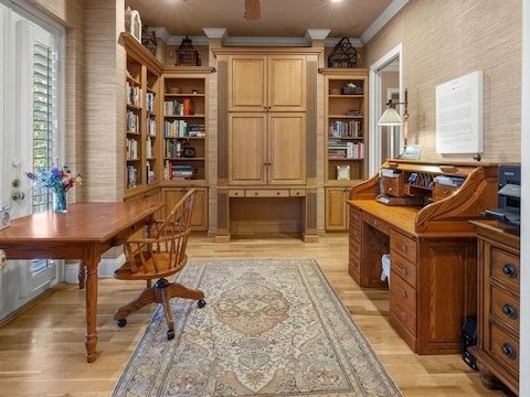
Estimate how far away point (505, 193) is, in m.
1.83
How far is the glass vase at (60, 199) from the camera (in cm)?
266.4
